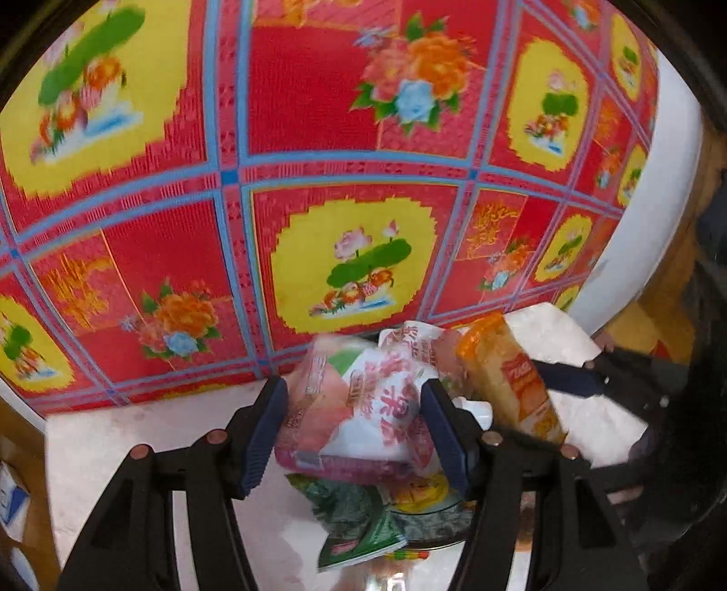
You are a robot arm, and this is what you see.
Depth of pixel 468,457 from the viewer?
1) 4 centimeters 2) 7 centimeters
2) 7 centimeters

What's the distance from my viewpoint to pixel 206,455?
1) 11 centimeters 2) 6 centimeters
2) 6 centimeters

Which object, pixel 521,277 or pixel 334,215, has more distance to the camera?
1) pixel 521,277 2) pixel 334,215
1) pixel 521,277

